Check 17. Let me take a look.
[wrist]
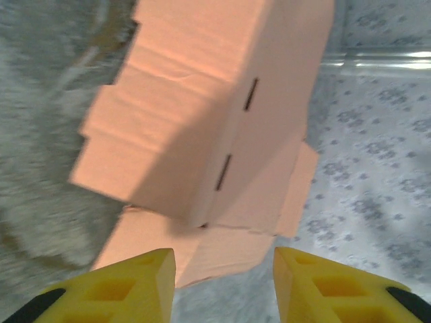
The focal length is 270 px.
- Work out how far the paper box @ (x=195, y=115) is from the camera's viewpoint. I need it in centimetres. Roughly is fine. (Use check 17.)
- Approx. 9 cm.
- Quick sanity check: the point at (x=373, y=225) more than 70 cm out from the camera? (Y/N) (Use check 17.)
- N.
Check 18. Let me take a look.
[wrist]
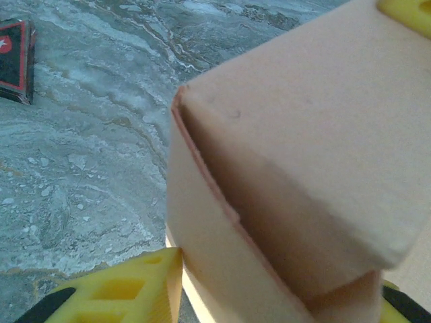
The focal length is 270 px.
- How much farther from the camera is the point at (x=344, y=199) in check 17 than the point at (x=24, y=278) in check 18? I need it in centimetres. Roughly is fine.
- 37 cm.
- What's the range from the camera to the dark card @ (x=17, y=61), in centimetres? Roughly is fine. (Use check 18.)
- Approx. 15 cm.
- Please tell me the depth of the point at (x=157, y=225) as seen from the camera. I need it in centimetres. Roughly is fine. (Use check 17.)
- Approx. 11 cm.
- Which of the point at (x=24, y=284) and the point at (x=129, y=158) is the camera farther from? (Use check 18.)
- The point at (x=129, y=158).
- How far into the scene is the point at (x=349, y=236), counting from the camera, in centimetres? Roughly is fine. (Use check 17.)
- Approx. 46 cm.
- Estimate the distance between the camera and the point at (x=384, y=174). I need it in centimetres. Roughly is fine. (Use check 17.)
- Approx. 47 cm.
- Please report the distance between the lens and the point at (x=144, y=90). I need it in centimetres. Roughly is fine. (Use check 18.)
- Approx. 17 cm.
